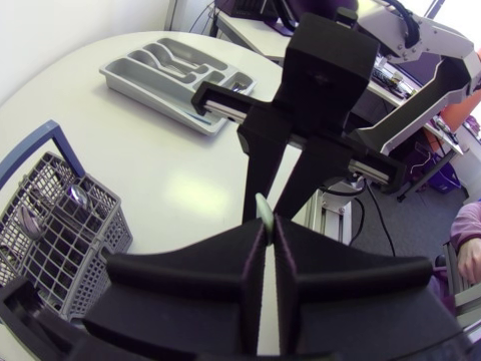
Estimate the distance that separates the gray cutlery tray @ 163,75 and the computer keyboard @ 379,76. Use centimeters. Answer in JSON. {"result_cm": 142.3}
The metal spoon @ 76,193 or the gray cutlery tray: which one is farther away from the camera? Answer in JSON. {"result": "gray cutlery tray"}
